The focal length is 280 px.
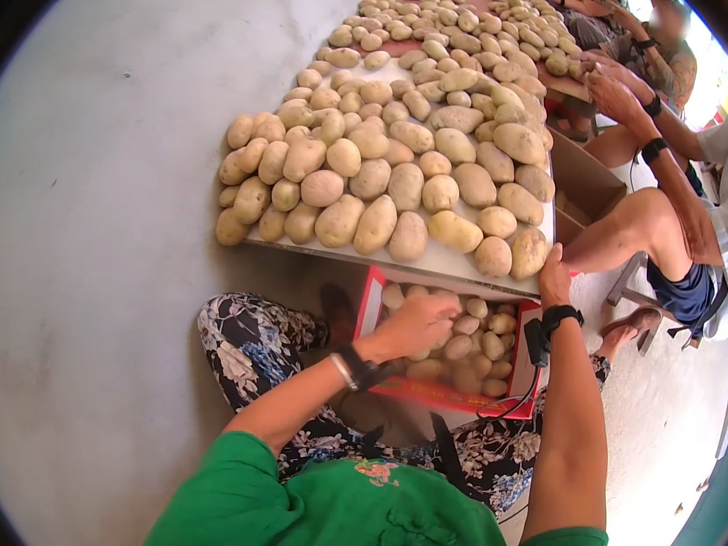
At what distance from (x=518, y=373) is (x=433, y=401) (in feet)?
0.742

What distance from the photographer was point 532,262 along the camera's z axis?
34.1cm

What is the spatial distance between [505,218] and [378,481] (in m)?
0.375

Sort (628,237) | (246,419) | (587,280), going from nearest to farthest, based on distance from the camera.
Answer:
(246,419) → (628,237) → (587,280)

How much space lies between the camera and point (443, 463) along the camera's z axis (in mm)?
383

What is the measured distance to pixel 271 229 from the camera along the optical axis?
1.471ft

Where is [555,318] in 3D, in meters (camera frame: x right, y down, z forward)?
(0.241, 0.054, 0.290)

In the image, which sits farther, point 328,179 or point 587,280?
point 587,280

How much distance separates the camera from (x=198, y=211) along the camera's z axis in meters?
0.426

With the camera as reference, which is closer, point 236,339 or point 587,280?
point 236,339

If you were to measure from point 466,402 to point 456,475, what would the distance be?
0.590ft

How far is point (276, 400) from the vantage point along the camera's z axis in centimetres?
27.4

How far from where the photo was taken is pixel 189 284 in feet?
1.430

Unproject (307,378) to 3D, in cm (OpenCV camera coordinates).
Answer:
(-6.5, 12.1, 30.4)

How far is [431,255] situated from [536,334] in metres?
0.198

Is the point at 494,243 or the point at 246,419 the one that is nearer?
the point at 246,419

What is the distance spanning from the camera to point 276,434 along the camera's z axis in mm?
267

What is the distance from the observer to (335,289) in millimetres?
787

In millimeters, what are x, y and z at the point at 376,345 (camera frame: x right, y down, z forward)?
(15, 87, 329)

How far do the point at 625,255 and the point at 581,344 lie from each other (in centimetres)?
26.7

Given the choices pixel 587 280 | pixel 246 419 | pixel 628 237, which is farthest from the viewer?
pixel 587 280

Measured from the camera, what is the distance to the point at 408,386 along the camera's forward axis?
552 mm

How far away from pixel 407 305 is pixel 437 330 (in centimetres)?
5.3
